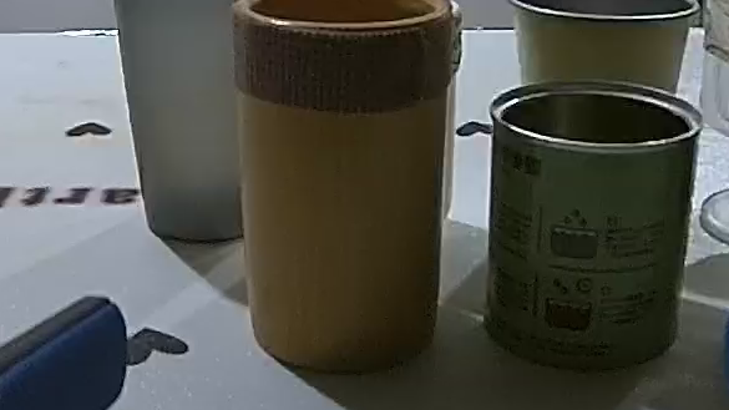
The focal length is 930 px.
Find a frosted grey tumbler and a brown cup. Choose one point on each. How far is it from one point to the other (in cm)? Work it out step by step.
Frosted grey tumbler: pixel (175, 11), depth: about 36.2 cm
Brown cup: pixel (340, 72), depth: about 27.0 cm
Gap in the image plane: about 8.1 cm
Depth gap = 36.2 - 27.0 = 9.2 cm
Distance = sqrt(gap in the image plane^2 + depth gap^2) = sqrt(8.1^2 + 9.2^2) = 12.3 cm
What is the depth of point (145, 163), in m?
0.40
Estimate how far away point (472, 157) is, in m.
0.50
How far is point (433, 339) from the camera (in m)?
0.32
